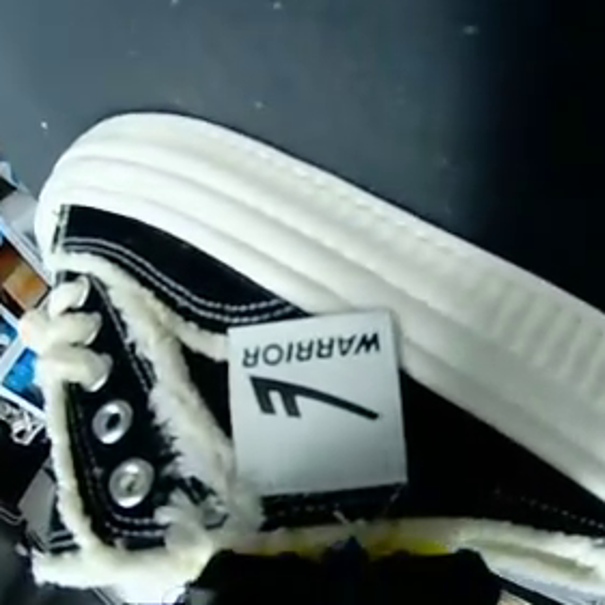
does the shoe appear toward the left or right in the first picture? left
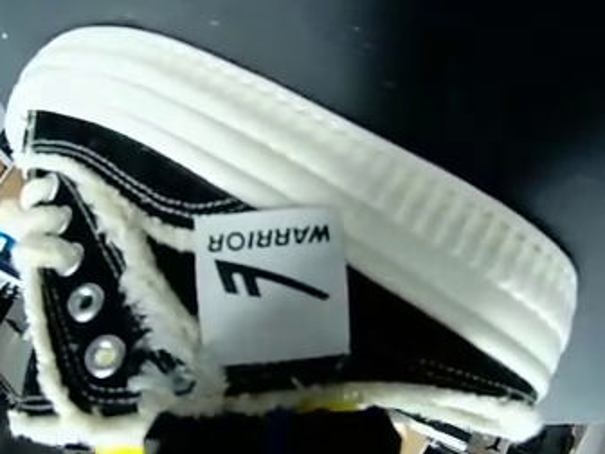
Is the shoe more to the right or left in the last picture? left
